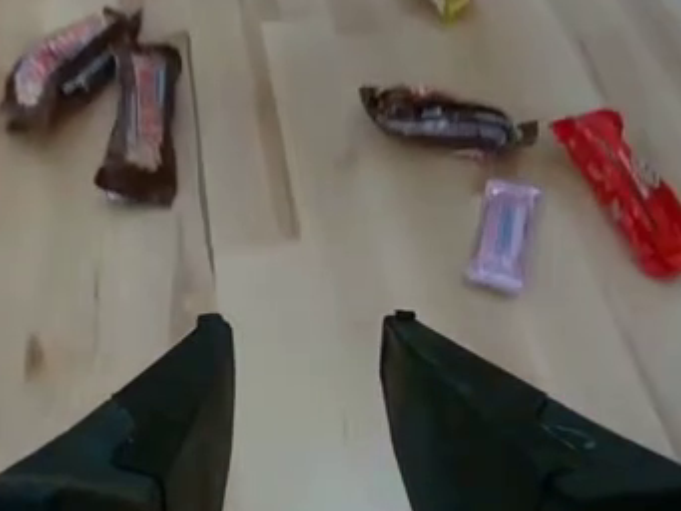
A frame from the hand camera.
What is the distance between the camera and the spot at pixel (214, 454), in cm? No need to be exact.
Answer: about 8 cm
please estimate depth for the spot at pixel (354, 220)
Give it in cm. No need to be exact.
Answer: about 32 cm
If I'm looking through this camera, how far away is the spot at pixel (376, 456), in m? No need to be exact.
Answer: about 0.27 m
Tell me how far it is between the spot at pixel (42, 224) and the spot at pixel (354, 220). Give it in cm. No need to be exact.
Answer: about 15 cm
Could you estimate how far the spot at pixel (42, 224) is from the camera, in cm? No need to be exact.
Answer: about 30 cm
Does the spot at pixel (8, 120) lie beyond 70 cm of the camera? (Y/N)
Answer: N
